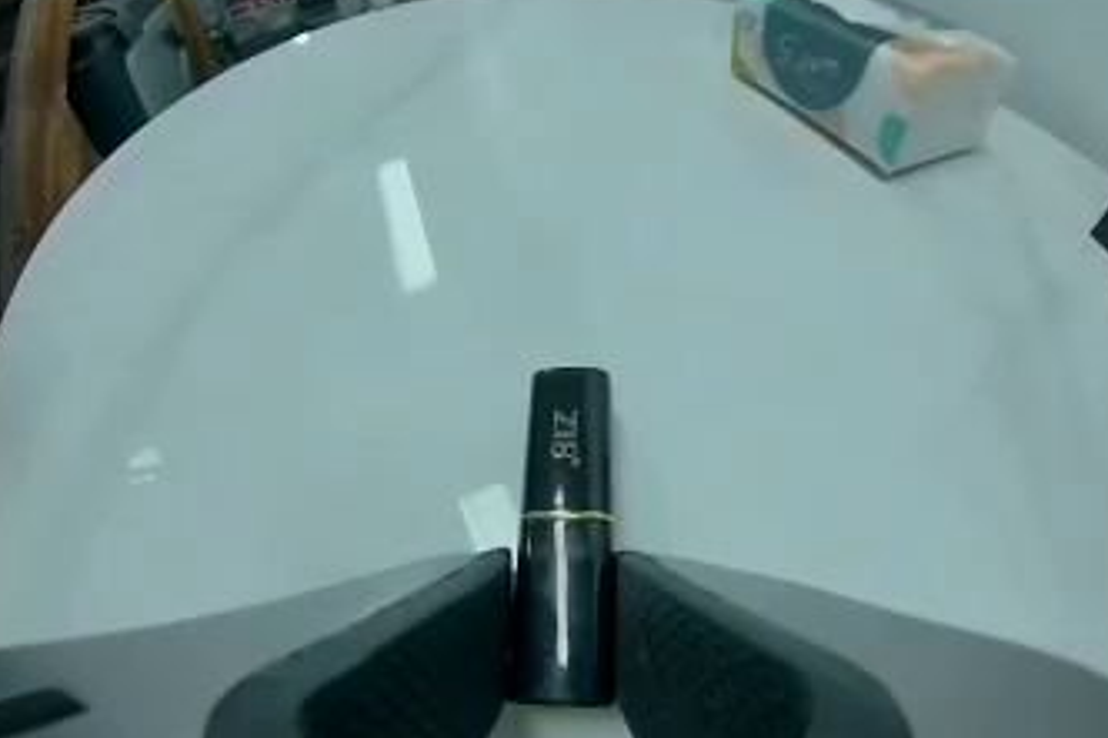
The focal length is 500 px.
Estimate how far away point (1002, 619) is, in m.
0.090
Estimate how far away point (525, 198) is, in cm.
20.2
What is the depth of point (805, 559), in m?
0.109
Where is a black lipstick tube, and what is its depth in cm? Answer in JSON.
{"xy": [559, 659], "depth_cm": 9.9}
